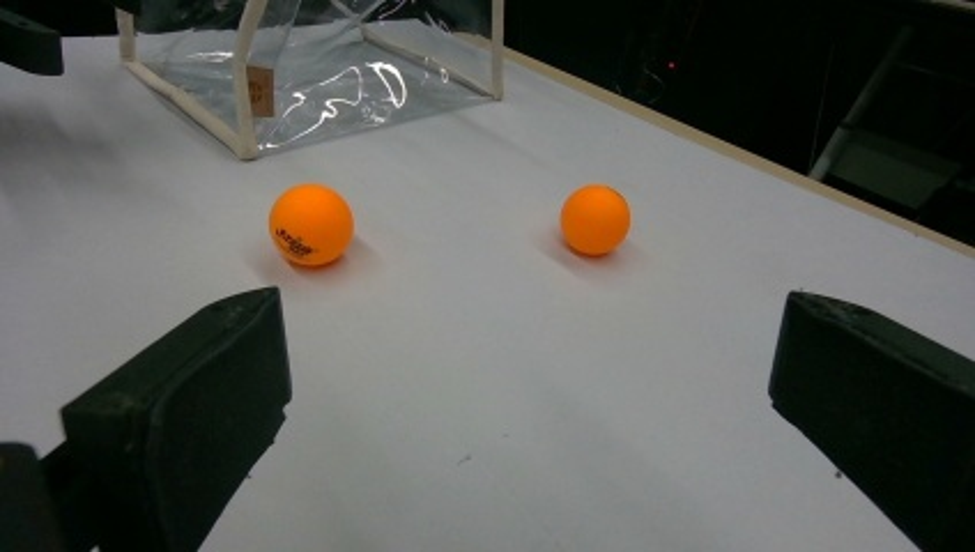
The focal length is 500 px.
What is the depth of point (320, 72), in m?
0.468
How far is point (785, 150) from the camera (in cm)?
178.7
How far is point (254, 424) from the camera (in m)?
0.072
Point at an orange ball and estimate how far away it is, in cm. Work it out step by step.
Location: (309, 221)
Edge pixels: (270, 225), (352, 225)
Size in the image = 352 - 270 = 82 px
Physical size ≈ 3.8 cm
Distance from the camera = focal length · physical size / size in the image = 500 · 3.8 / 82 = 23.2 cm
